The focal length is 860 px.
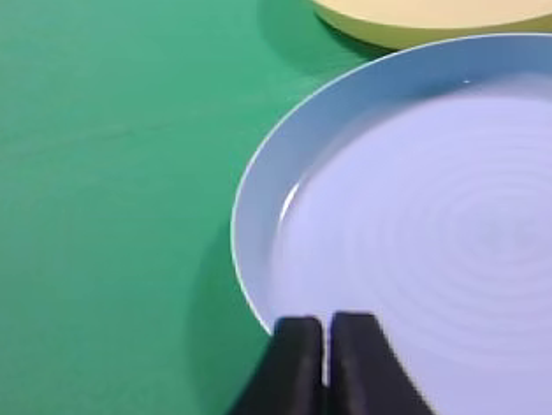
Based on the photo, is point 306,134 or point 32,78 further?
point 32,78

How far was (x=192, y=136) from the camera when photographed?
1.304ft

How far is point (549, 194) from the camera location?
0.33 m

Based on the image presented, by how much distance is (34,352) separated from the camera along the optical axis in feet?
1.05

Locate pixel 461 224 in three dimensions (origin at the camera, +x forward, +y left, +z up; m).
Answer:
(0.321, -0.069, -0.006)

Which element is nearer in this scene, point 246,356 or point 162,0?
point 246,356

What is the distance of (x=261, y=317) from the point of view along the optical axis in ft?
0.92

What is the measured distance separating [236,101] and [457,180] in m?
0.12

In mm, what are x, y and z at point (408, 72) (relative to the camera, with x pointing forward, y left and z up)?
(368, -57, 58)

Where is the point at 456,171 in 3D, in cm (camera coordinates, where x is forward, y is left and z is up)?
(34.1, -7.2, 1.4)

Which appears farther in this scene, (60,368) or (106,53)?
(106,53)

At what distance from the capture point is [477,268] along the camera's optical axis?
1.003ft

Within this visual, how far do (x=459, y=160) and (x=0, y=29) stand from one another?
0.29m

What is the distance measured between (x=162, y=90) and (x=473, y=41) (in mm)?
156

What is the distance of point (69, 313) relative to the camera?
0.33 meters

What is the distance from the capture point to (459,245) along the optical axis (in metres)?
0.32

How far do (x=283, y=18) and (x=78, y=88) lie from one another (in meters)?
0.11

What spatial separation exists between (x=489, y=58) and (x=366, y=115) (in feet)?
0.19

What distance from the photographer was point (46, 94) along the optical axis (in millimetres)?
444

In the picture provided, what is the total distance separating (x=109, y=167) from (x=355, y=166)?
114 mm

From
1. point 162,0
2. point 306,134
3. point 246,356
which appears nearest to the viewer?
point 246,356

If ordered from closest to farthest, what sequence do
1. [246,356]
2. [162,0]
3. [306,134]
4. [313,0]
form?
[246,356], [306,134], [313,0], [162,0]

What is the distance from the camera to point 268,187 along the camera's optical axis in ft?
1.09
